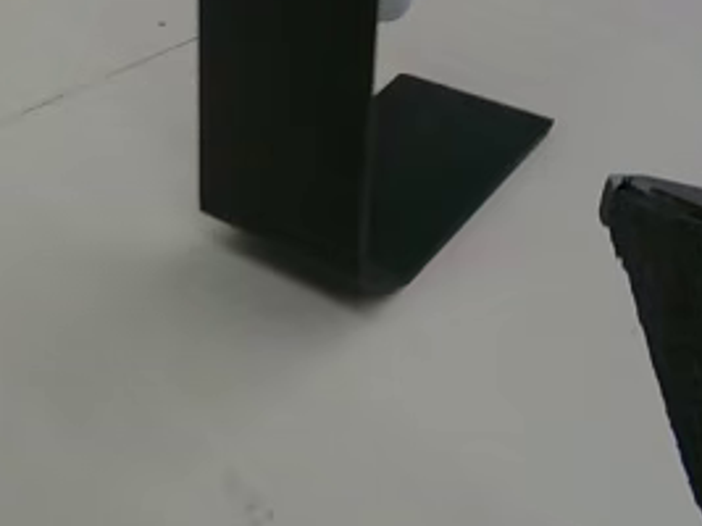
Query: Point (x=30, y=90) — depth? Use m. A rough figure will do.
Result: Point (x=30, y=90) sits about 0.35 m away.
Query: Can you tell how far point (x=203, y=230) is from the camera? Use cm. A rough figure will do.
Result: 29 cm from the camera.
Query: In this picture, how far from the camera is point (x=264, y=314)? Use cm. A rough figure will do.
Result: Roughly 27 cm from the viewpoint.
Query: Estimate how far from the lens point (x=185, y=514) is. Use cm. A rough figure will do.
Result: Roughly 22 cm.
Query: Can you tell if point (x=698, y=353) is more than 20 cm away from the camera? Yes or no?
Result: No
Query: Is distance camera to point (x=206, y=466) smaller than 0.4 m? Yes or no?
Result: Yes
